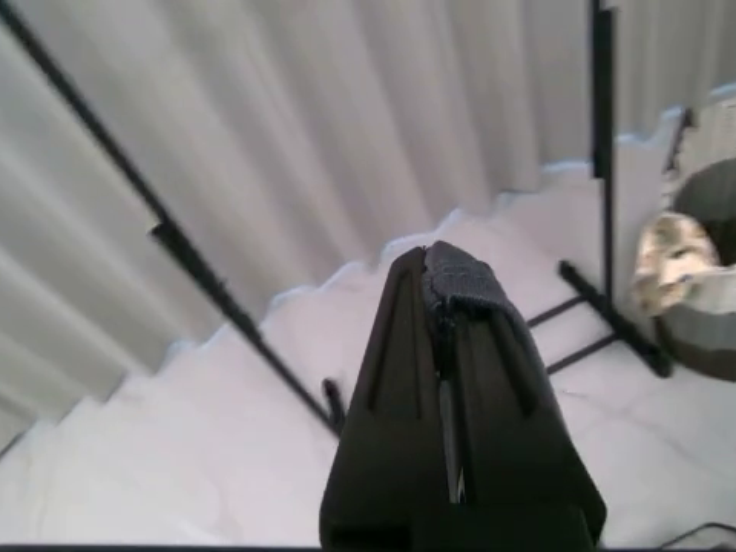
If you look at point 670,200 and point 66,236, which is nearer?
point 670,200

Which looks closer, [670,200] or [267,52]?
[670,200]

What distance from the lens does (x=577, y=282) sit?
50.26 inches

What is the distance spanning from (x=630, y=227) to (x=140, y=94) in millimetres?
1325

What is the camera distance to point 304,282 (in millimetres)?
1622

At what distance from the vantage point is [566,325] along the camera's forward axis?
1.23 metres

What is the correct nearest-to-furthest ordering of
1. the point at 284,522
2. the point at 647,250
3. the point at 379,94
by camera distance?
the point at 647,250, the point at 284,522, the point at 379,94

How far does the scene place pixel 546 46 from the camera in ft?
4.33

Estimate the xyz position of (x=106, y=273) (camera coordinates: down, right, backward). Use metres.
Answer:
(-0.006, -0.728, -1.410)

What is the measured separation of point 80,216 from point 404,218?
0.90m

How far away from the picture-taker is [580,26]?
1.31 m

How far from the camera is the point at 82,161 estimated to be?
1.21 meters

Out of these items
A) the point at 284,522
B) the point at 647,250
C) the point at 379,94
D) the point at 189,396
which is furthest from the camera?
the point at 189,396

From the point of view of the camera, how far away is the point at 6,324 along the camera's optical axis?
4.443 feet

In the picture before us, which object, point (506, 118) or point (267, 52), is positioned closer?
point (267, 52)

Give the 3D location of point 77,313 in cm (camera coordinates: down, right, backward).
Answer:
(10.5, -80.6, -140.5)

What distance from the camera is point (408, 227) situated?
162.1 centimetres

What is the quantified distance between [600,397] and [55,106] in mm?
1362

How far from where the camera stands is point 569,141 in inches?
61.79

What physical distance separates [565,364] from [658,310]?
39.3 cm

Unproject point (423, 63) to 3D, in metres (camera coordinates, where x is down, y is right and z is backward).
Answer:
(-0.550, 0.147, -1.280)

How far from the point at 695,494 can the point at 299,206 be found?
1157mm

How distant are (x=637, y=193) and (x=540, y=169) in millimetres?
296
